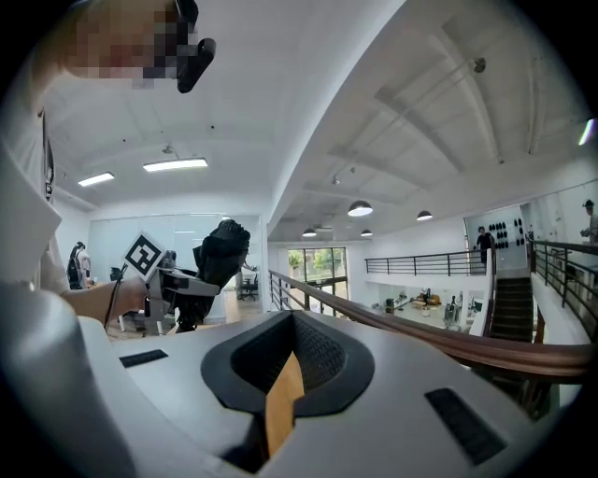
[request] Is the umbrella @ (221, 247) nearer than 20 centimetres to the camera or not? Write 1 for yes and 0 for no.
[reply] 0
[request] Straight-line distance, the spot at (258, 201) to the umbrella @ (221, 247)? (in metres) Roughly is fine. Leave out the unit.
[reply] 3.48
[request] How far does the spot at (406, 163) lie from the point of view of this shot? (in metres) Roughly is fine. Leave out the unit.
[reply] 3.14
